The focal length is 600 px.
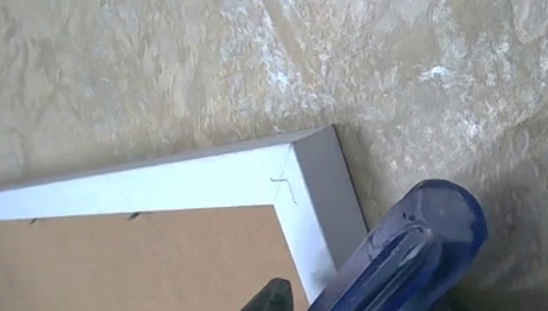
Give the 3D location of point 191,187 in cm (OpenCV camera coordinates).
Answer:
(-2.4, 1.0, 18.7)

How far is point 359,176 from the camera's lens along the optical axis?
0.490 feet

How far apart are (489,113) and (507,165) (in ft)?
0.037

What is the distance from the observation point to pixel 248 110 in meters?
0.172

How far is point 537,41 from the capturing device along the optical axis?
0.104m

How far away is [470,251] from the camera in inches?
4.19

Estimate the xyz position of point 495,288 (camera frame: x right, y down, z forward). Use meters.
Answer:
(0.051, 0.030, 0.129)

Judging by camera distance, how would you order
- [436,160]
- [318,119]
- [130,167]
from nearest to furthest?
1. [436,160]
2. [318,119]
3. [130,167]

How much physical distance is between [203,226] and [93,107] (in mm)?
69

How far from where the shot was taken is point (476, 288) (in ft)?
0.437

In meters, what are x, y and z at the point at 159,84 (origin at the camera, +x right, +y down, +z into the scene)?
(-0.035, -0.022, 0.200)

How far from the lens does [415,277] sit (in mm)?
111

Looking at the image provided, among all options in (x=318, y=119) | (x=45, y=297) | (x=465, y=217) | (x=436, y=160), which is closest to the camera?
(x=465, y=217)

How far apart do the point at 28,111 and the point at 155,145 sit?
9.8 cm

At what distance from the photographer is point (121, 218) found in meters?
0.247

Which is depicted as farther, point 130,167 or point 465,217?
point 130,167

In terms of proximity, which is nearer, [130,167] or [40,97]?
[130,167]

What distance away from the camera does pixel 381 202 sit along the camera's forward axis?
146mm

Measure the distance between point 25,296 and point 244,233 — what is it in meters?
0.263

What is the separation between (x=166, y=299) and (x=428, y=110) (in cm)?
15.7

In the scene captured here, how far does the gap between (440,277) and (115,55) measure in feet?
0.470

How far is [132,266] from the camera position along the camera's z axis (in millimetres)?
257

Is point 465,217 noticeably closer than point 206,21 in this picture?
Yes
